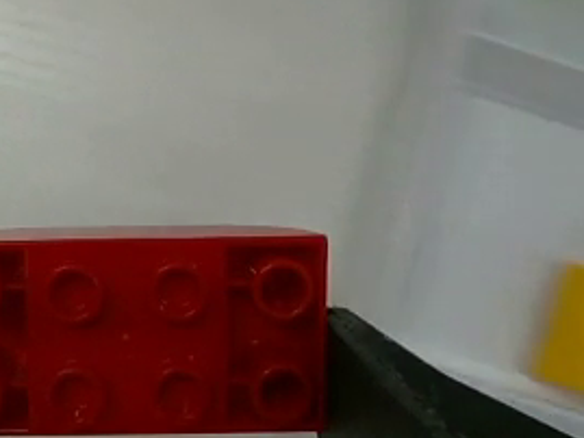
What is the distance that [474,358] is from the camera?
241mm

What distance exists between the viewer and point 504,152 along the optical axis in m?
0.245

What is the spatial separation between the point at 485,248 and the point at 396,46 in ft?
0.195

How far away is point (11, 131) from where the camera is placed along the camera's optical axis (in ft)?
0.716

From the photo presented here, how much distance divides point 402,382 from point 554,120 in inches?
6.26

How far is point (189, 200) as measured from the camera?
0.228m

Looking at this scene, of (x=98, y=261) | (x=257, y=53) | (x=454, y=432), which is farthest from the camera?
(x=257, y=53)

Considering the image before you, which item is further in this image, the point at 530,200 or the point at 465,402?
the point at 530,200

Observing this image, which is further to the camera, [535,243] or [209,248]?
[535,243]

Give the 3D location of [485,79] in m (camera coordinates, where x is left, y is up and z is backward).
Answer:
(-0.051, 0.038, -0.243)

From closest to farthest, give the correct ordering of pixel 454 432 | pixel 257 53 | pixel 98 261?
pixel 454 432 → pixel 98 261 → pixel 257 53

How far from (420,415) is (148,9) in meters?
0.161

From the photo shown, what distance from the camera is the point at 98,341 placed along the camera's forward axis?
12.8cm

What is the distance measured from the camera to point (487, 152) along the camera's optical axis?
0.801 ft

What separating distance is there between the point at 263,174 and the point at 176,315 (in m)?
0.108

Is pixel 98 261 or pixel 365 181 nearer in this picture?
pixel 98 261

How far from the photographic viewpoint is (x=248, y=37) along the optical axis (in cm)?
23.3

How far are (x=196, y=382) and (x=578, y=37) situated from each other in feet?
0.551

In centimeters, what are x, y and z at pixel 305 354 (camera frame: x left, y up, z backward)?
(-0.2, -2.1, -13.5)

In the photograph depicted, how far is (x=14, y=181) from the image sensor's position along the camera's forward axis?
0.218m

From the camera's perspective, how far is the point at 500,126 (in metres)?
0.245

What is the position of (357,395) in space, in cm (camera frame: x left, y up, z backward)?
(-0.8, -2.4, -12.0)
